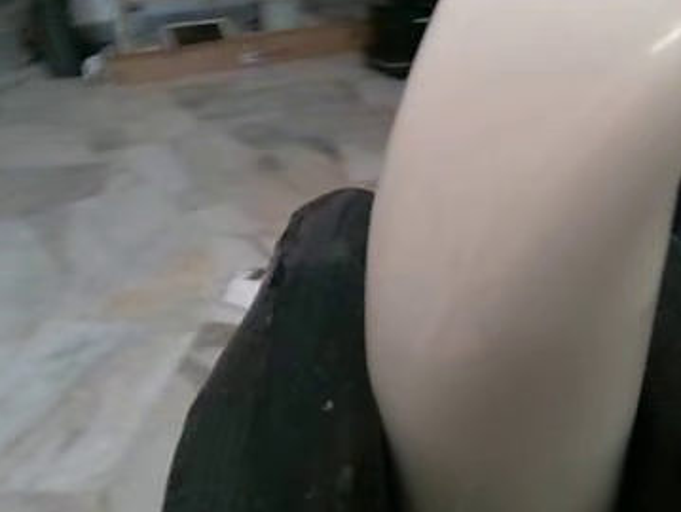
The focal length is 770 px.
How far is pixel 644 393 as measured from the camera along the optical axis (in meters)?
0.06

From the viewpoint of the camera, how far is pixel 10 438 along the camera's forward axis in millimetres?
1173

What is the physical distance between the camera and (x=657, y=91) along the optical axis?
6.7cm

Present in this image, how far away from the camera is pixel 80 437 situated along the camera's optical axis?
1.17m

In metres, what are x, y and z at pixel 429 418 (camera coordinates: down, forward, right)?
(0.012, 0.059, 0.007)

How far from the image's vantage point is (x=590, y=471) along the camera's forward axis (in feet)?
0.20

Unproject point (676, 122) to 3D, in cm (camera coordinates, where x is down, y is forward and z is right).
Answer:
(-1.3, 7.0, 3.2)

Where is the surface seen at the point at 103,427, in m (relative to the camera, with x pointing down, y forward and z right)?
(0.257, 1.184, -0.356)

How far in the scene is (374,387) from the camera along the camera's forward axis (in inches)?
2.46

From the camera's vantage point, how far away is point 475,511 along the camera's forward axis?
6.0cm

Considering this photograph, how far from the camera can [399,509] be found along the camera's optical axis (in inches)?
2.47

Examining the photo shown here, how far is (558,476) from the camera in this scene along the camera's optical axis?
0.06 meters
